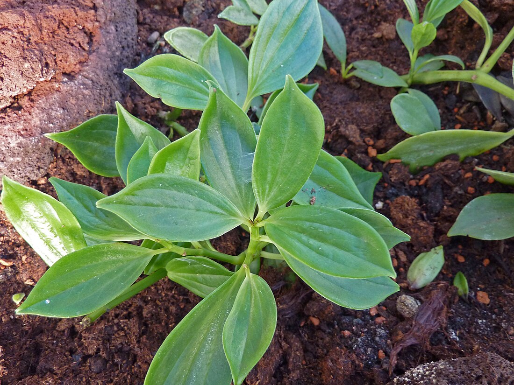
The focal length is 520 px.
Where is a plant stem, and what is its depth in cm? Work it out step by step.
Pixel: (126, 295)
Endpoints: (81, 323), (165, 269)
Apparent span = √((165 - 81)² + (323 - 269)²) = 100 px
True span ≈ 5.3 cm
Depth = focal length × true span / apparent span = 520 × 5.3 / 100 = 27.6 cm
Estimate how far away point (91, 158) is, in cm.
29.5
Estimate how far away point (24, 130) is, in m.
0.301
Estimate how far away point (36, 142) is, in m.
0.304
